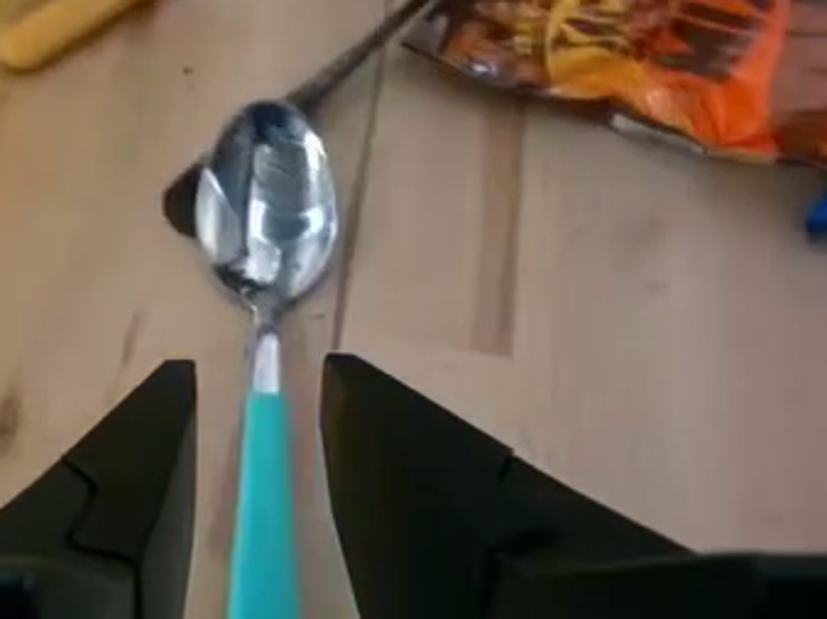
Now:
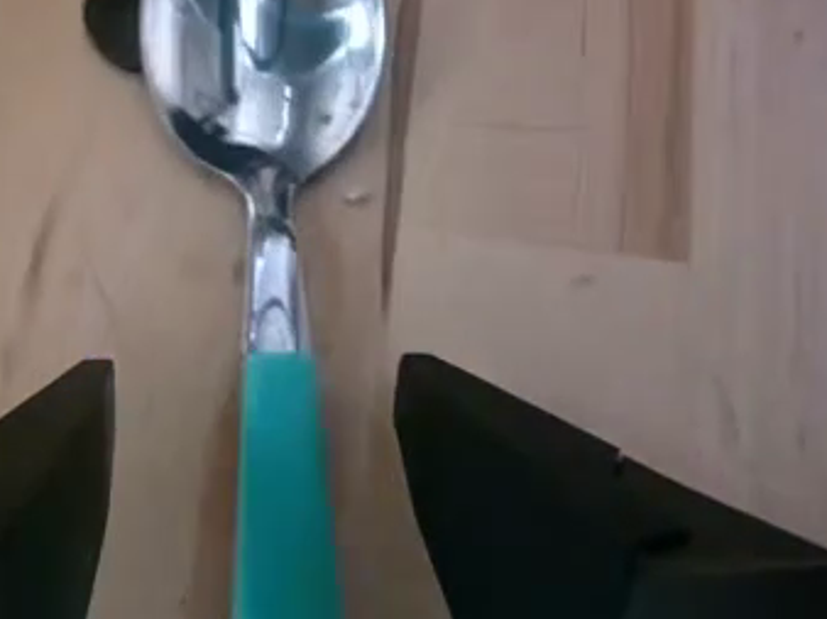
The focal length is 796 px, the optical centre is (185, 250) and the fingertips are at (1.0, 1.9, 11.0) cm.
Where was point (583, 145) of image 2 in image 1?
[452, 288]
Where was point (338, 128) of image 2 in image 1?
[306, 274]
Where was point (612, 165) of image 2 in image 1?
[469, 300]
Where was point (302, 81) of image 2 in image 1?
[286, 247]
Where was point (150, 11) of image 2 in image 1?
[202, 203]
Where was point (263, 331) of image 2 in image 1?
[259, 382]
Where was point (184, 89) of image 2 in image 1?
[219, 248]
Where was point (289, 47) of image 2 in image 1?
[279, 228]
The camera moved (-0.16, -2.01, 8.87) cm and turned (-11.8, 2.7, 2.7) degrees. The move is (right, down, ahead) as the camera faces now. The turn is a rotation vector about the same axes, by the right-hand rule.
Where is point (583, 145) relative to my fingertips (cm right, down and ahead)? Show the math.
Same point in image 1: (452, 288)
Lens distortion: small
With the camera's turn undone = (452, 288) rotated by (11.8, -2.7, -2.7) degrees = (412, 112)
Disparity in x = 412 − 583 = -171 px
Pixels from centre = 412 − 185 = 227 px
Depth = (focal length × move right − pixels from centre × move ahead) / disparity = (796 × (-0.16) − 227 × 8.87) / (-171) = (-127.36 − 2013.49) / (-171) = -2140.85 / (-171) = 12.5 cm
Right of the camera = (x − centre x) × depth / focal length = (583 − 185) × 12.5 / 796 = 6.2 cm
Down from the camera = (y − centre y) × depth / focal length = (145 − 250) × 12.5 / 796 = -1.6 cm
From the fingertips = (right, down, depth) − fingertips = (6.2, -1.6, 12.5) − (1.0, 1.9, 11.0) = (5.2, -3.5, 1.5) cm
Between the fingers? no
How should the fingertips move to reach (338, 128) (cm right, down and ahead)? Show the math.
Same point in image 1: (306, 274)
Lens distortion: small
With the camera's turn undone = (306, 274) rotated by (11.8, -2.7, -2.7) degrees = (266, 104)
Disparity in x = 266 − 338 = -72 px
Pixels from centre = 266 − 185 = 81 px
Depth = (focal length × move right − pixels from centre × move ahead) / disparity = (796 × (-0.16) − 81 × 8.87) / (-72) = (-127.36 − 718.47) / (-72) = -845.83 / (-72) = 11.7 cm
Right of the camera = (x − centre x) × depth / focal length = (338 − 185) × 11.7 / 796 = 2.2 cm
Down from the camera = (y − centre y) × depth / focal length = (128 − 250) × 11.7 / 796 = -1.8 cm
From the fingertips = (right, down, depth) − fingertips = (2.2, -1.8, 11.7) − (1.0, 1.9, 11.0) = (1.2, -3.7, 0.7) cm
Between the fingers? no
